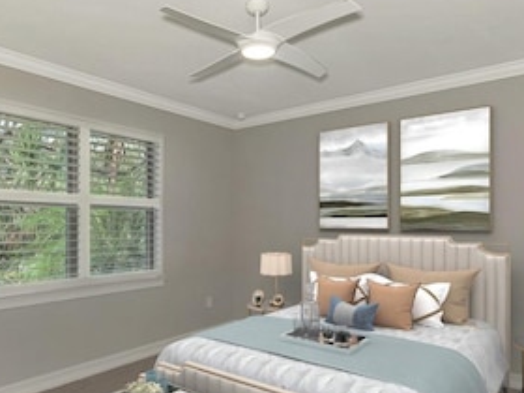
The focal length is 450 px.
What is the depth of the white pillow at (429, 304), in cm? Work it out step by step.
Endpoints: (434, 282), (434, 326)
Actual size ≈ 32.0 cm
Size in the image = 326 - 282 = 44 px
Distance from the camera = focal length · actual size / size in the image = 450 · 32.0 / 44 = 327.3 cm
